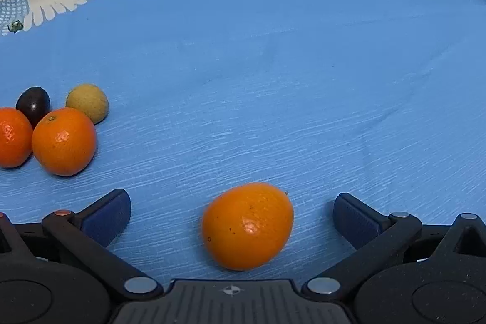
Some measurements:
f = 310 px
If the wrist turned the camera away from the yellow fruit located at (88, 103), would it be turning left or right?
right
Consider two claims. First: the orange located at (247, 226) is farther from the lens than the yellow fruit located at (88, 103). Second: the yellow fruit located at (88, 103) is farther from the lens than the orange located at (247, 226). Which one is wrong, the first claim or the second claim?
the first claim
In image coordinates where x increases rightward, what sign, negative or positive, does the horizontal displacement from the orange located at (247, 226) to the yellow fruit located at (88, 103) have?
negative
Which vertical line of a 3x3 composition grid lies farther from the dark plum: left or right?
right
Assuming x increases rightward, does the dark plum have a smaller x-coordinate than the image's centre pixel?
yes
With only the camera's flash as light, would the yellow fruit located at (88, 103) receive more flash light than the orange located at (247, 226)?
no
